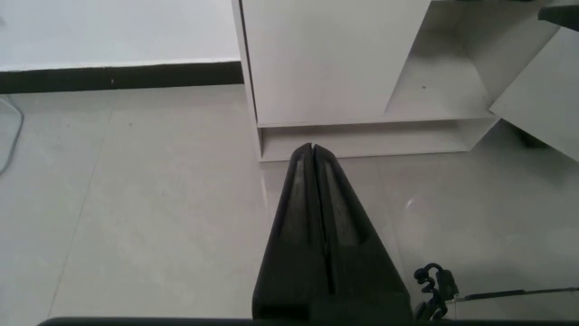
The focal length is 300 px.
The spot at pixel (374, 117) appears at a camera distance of 52.4 cm.
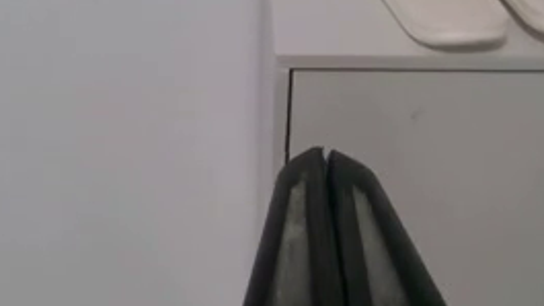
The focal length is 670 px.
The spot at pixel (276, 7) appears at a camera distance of 42.5 cm.
